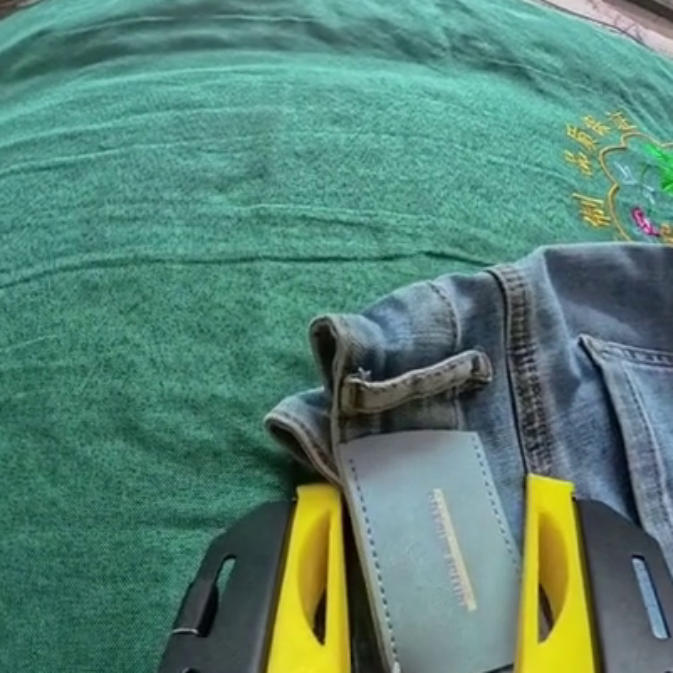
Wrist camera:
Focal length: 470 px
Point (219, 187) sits 28.0 cm from the camera.
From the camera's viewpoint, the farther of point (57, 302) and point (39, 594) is point (57, 302).
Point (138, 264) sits 24.7 cm from the camera.
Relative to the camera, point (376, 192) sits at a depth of 28.2 cm.
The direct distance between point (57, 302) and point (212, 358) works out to 9.6 cm.
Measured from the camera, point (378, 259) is 25.4 cm away.
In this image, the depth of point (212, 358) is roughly 21.9 cm.
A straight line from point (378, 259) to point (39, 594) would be 22.4 cm long.
